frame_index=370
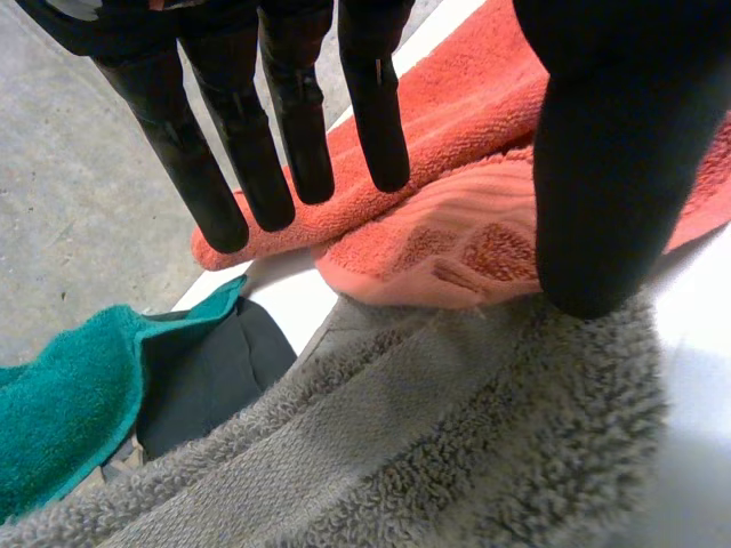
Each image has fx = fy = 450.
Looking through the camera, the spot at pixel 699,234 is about 0.130 m away.
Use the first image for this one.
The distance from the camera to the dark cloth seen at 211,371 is 0.273 m.
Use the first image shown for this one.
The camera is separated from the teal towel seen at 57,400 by 0.249 m.
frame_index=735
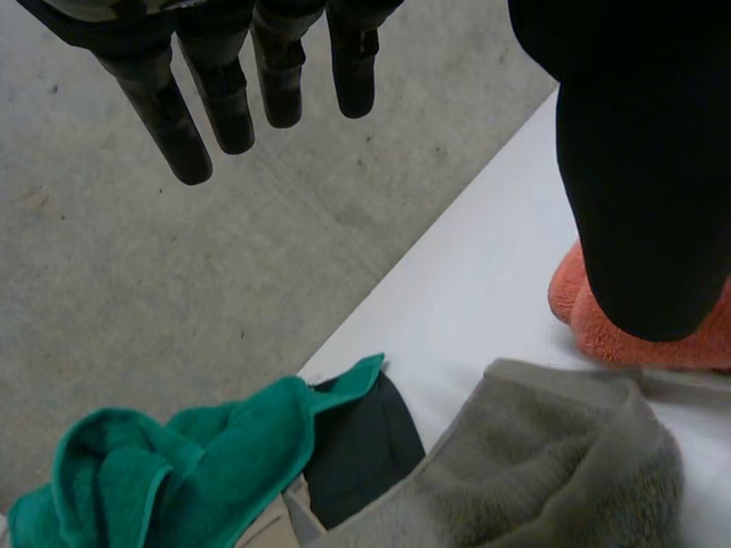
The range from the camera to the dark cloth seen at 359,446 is 0.366 m.
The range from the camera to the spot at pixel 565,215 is 0.420 m.
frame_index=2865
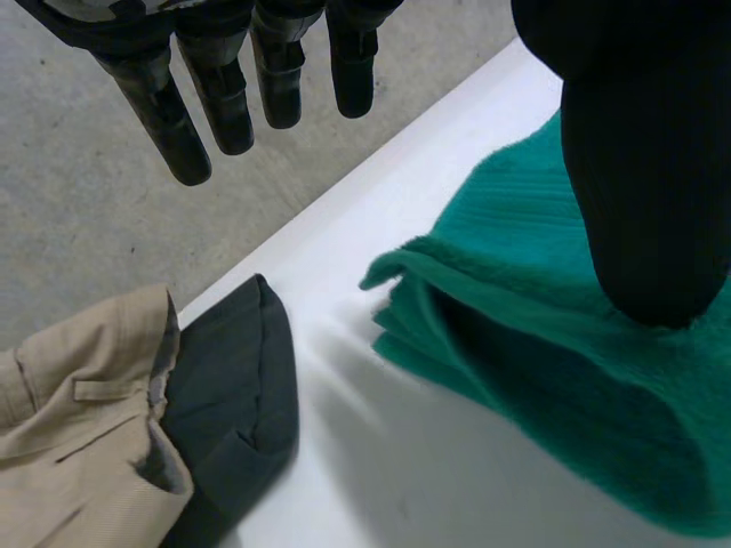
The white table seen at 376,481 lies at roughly 0.173 m from the camera.
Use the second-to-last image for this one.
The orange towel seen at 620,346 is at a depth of 0.225 m.
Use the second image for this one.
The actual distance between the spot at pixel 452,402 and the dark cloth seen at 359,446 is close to 0.088 m.
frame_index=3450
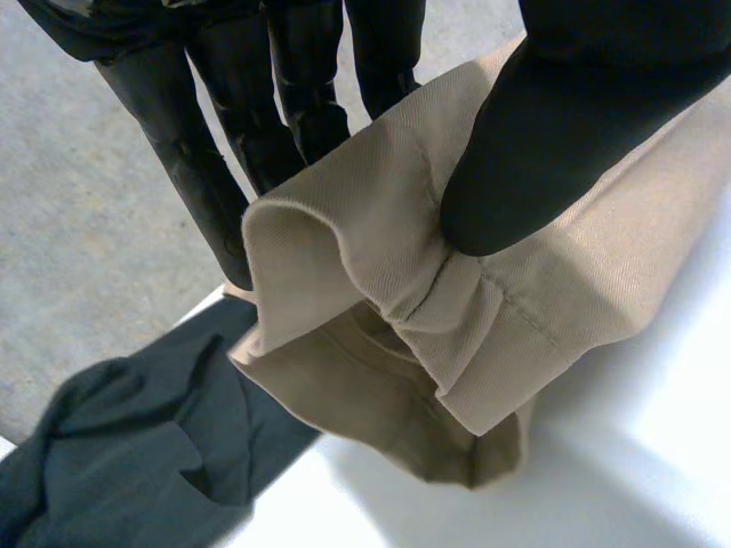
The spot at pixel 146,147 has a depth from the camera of 0.591 m.
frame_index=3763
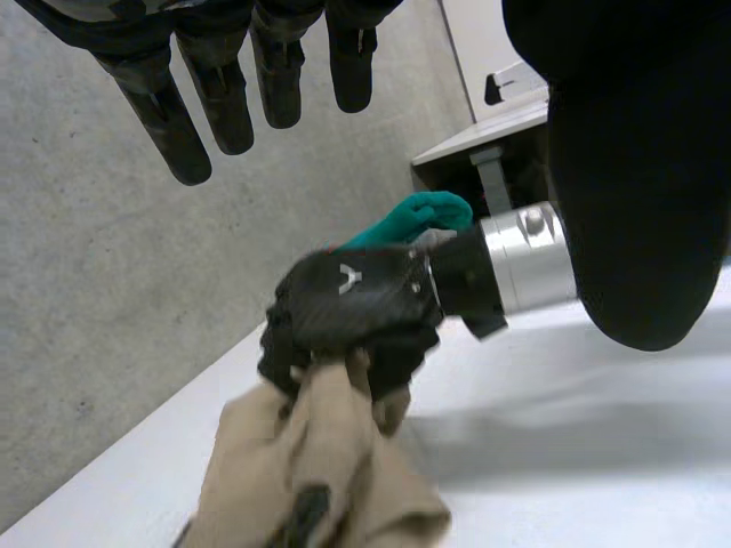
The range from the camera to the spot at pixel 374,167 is 1.517 m.
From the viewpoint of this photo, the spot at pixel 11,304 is 0.591 m away.
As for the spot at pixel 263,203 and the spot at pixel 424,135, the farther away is the spot at pixel 424,135.
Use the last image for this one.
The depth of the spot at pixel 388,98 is 1.705 m.
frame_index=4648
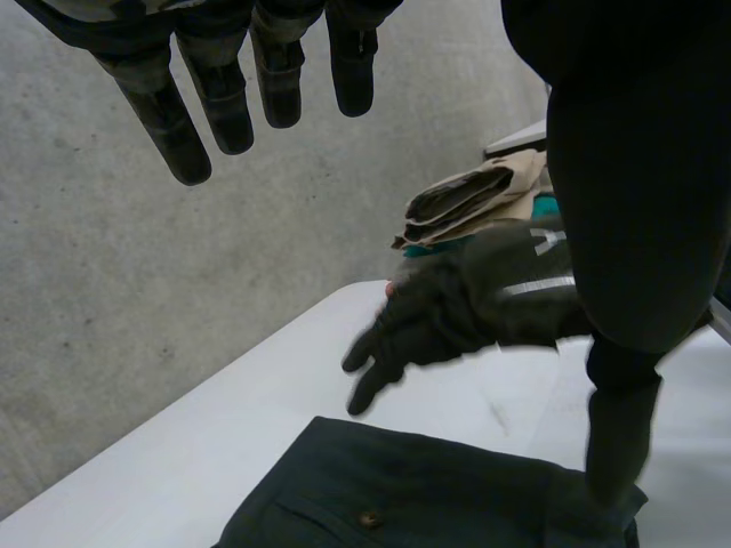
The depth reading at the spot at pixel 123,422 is 0.634 m.
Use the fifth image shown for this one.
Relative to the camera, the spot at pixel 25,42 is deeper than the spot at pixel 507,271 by 0.381 m.
